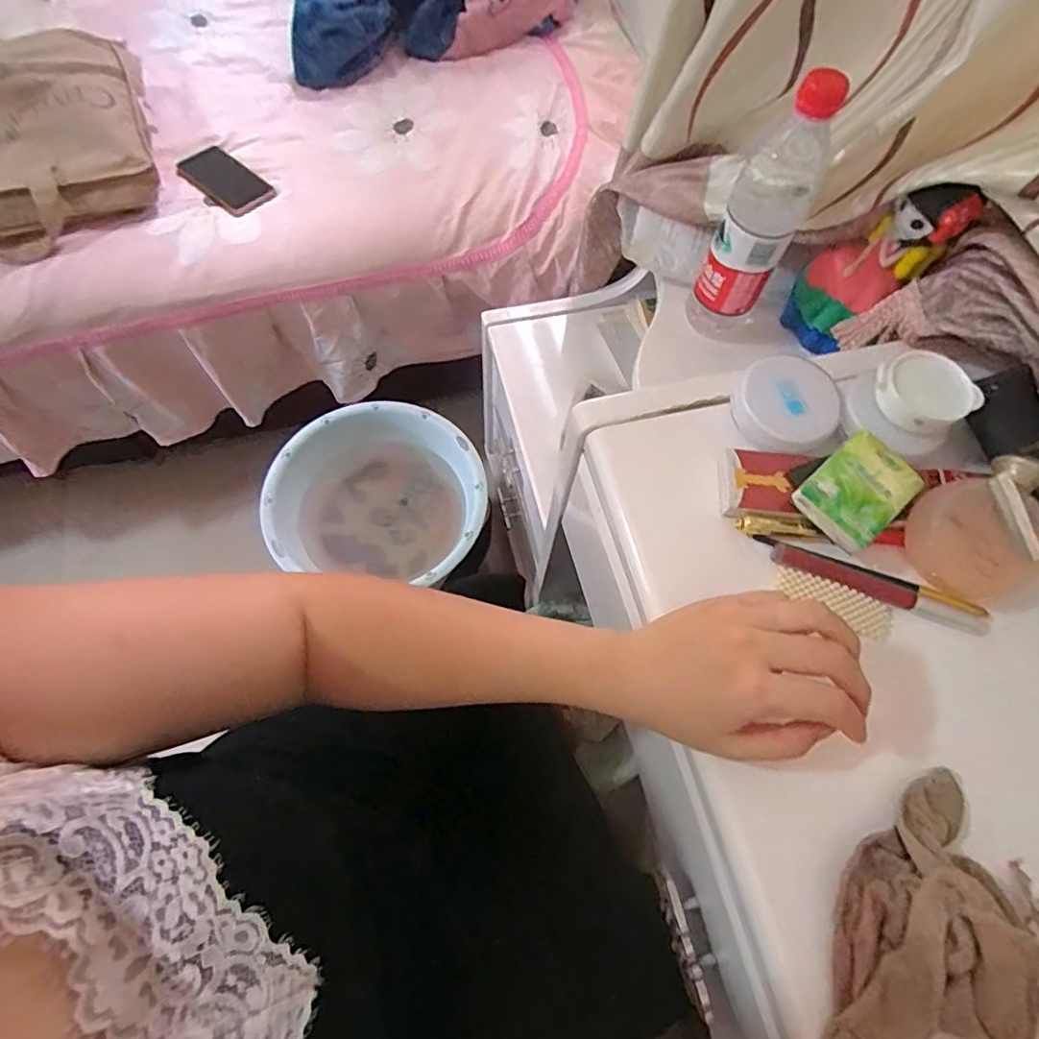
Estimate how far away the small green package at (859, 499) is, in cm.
37.3
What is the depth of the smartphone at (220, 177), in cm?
87.5
